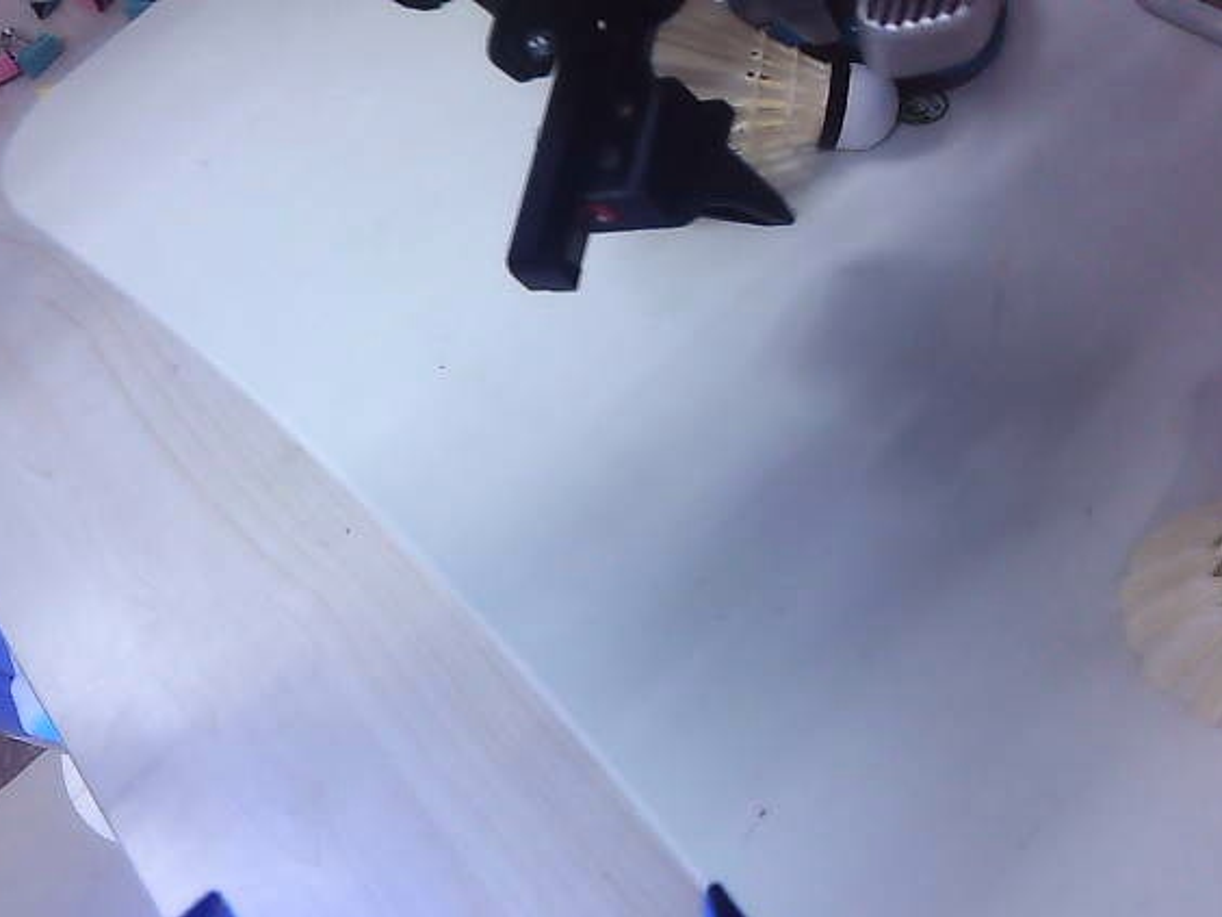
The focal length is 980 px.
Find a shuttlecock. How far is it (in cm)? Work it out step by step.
Pixel: (1188, 575)
Edge pixels: (1185, 517), (1185, 699)
Size in pixels = 699 − 517 = 182 px
True size ≈ 4.7 cm
Distance = focal length × true size ÷ size in pixels = 980 × 4.7 ÷ 182 = 25.3 cm
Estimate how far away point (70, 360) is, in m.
0.478
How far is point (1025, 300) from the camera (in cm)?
29.6
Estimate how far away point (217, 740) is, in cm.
37.5
